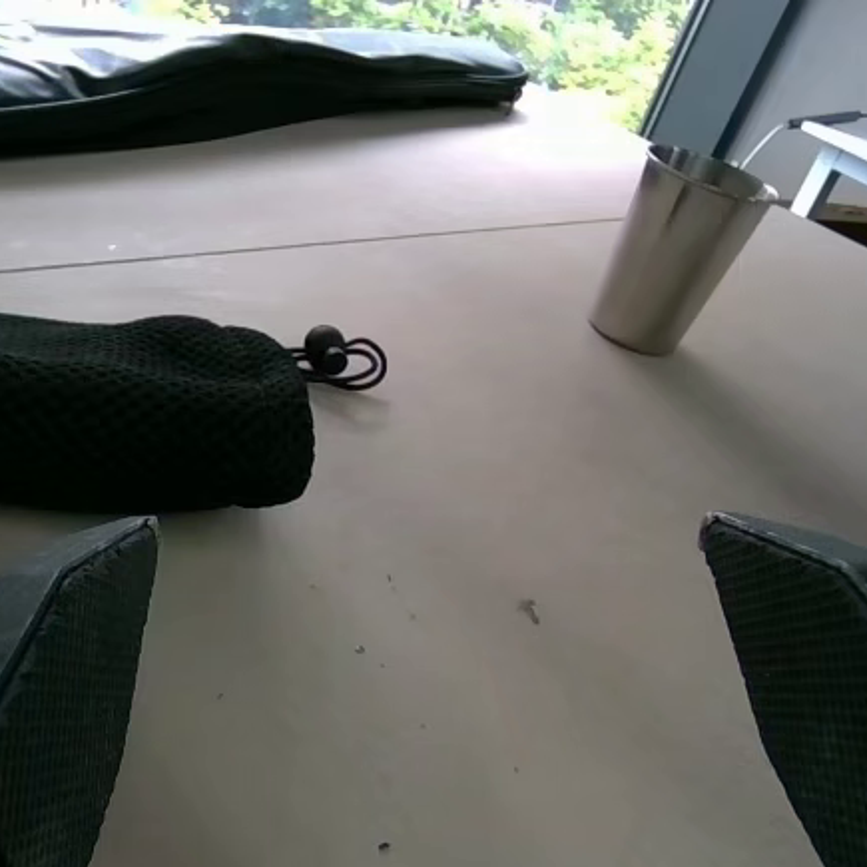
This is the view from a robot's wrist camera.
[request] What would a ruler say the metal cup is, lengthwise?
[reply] 8.8 cm
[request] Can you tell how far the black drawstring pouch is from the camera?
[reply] 18.1 cm
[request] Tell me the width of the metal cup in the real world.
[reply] 4.6 cm
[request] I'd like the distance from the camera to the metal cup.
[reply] 31.6 cm
